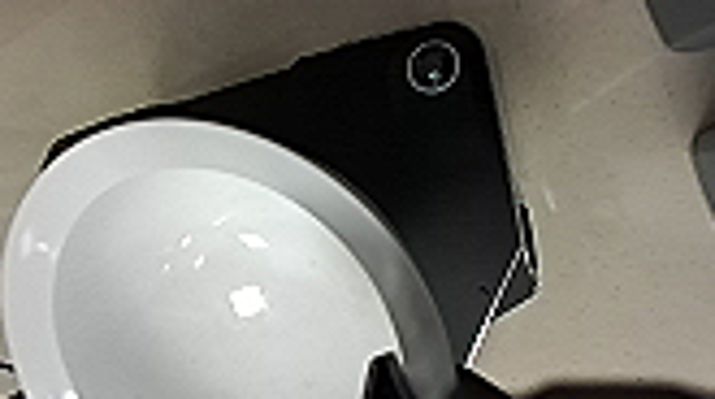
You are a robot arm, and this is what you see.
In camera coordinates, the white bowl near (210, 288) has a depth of 0.171 metres.
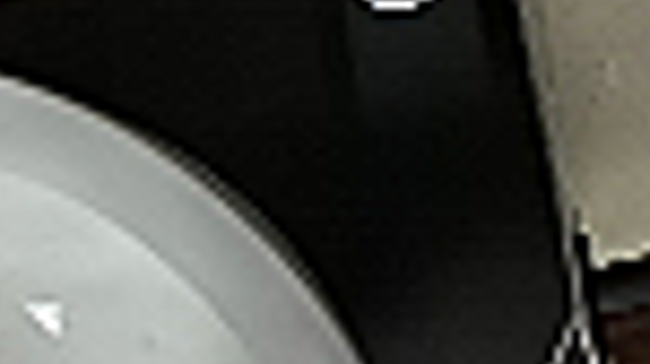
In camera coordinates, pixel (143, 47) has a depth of 0.443 metres.
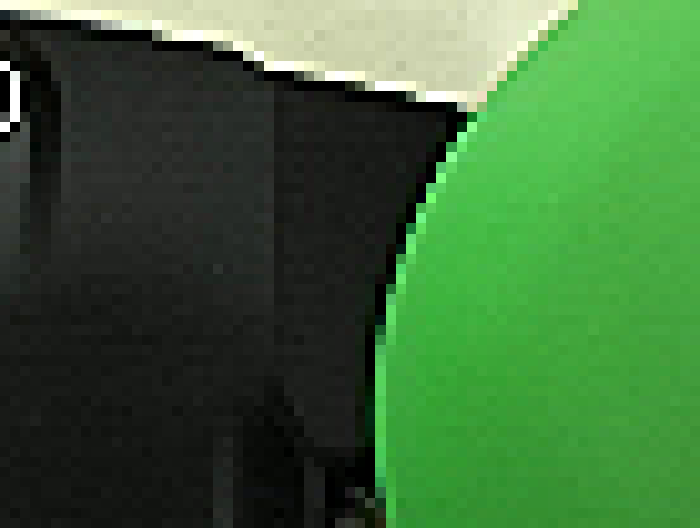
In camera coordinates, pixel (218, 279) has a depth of 0.484 metres.
